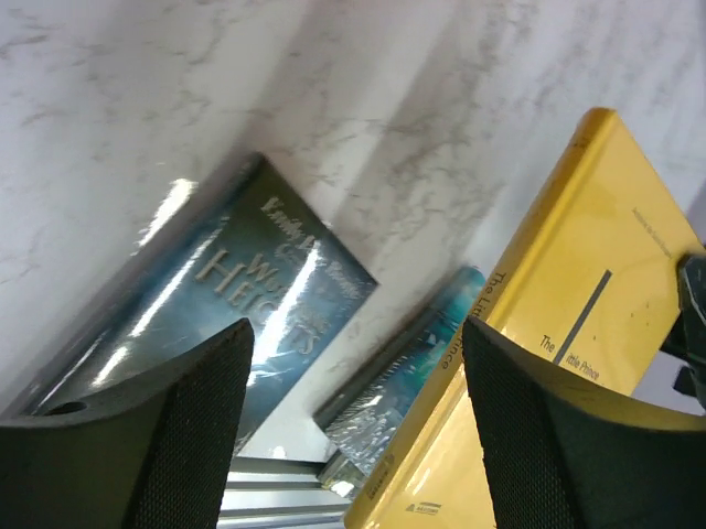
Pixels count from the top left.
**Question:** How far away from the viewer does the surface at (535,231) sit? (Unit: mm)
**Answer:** 191 millimetres

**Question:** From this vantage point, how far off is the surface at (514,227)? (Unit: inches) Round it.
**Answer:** 19 inches

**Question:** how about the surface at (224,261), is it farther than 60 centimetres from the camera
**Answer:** No

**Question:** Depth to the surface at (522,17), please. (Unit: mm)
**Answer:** 374 millimetres

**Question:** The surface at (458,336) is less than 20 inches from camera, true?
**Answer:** Yes

